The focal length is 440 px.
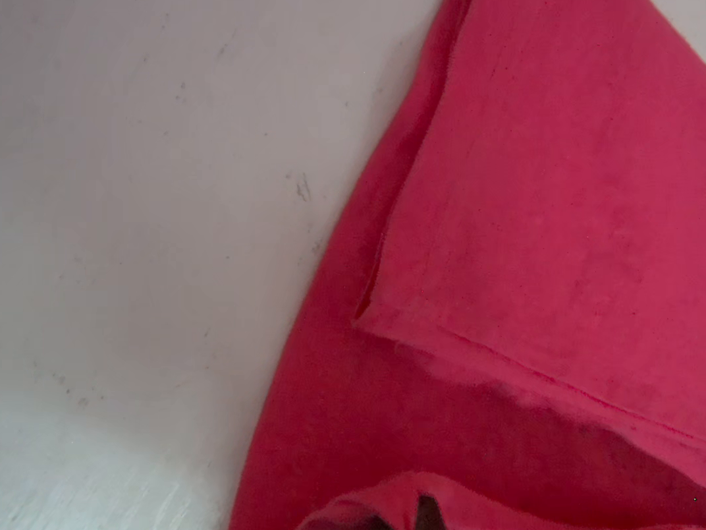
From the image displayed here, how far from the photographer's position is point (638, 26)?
0.454ft

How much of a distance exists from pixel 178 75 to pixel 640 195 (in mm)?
143

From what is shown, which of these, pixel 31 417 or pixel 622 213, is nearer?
pixel 31 417

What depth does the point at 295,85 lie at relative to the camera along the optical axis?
123mm

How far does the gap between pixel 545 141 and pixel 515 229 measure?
0.091ft

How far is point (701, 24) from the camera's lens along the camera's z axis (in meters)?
0.15

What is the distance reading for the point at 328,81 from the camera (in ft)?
0.41

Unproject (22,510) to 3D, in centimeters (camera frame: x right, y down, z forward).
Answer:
(-7.7, 5.4, 11.4)

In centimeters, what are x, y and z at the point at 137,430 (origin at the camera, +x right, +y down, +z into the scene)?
(-5.3, 3.9, 11.8)

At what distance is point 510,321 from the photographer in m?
0.13

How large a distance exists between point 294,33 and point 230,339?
0.258 feet

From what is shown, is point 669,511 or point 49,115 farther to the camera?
point 669,511

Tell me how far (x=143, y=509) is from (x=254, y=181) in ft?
0.27

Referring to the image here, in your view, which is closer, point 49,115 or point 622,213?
point 49,115

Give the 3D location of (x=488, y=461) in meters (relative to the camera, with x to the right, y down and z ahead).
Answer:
(0.043, 0.057, 0.132)

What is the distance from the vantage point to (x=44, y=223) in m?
0.11

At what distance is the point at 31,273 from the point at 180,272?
0.103 feet

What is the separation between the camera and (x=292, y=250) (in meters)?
0.12

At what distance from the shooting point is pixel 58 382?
114mm

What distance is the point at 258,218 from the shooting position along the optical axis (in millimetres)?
122

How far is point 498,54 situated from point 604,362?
9.6 centimetres
